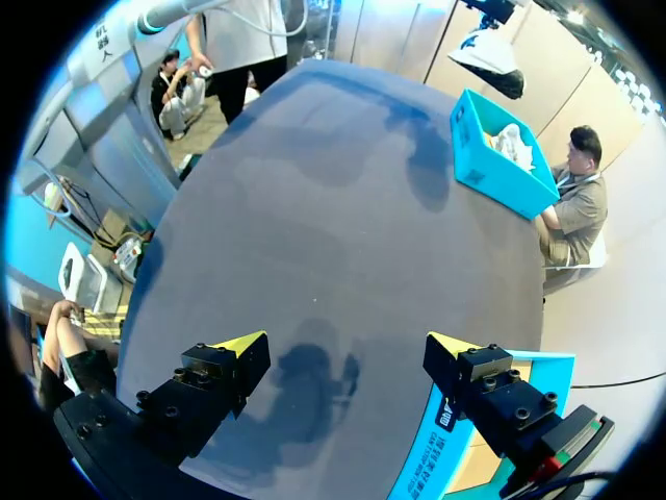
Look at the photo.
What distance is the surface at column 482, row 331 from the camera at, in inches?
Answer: 14.5
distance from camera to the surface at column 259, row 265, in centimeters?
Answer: 36.4
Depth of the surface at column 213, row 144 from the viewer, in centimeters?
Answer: 44.9
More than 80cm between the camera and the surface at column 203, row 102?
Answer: Yes
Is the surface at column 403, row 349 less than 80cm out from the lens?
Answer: Yes
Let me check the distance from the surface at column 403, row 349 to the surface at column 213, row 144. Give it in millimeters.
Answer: 652
